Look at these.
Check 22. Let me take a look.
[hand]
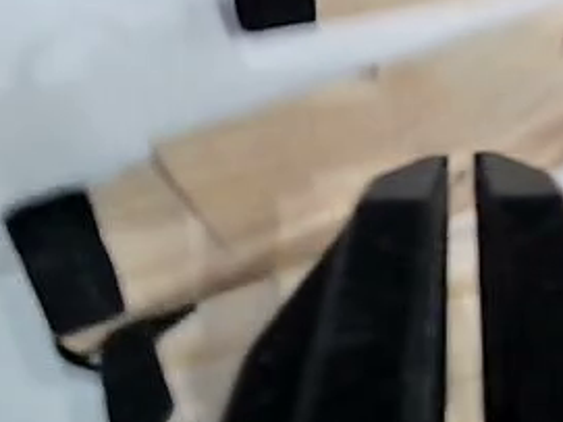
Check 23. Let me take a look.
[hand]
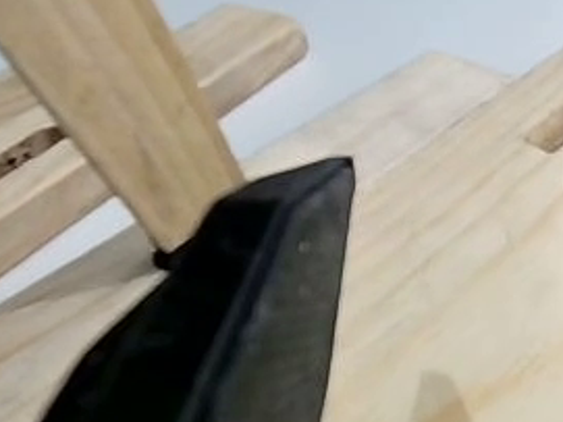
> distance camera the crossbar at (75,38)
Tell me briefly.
It's 12.0 centimeters away.
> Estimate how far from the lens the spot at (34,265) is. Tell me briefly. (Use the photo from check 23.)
The depth is 20.0 centimeters.
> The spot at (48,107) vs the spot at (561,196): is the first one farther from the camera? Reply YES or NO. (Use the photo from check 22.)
YES
